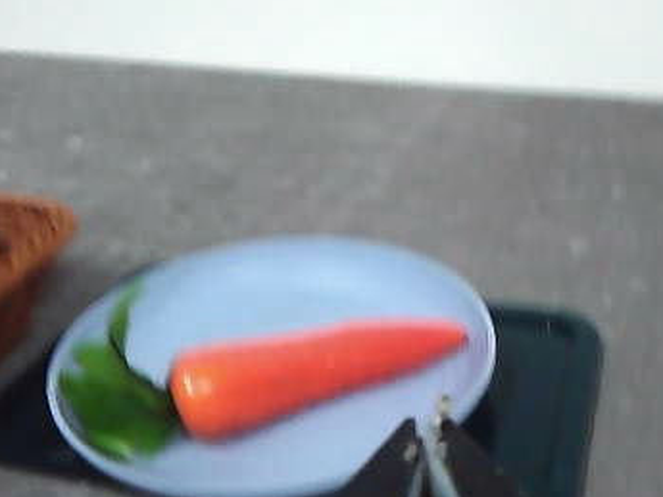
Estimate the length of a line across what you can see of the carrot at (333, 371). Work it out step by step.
Real size ≈ 12.9 cm
Opposite edges: (173, 399), (449, 351)
Size in the image = √((449 - 173)² + (399 - 351)²) = 280 px
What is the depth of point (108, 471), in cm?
33.0
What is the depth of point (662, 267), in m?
0.502
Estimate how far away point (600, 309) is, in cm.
46.7
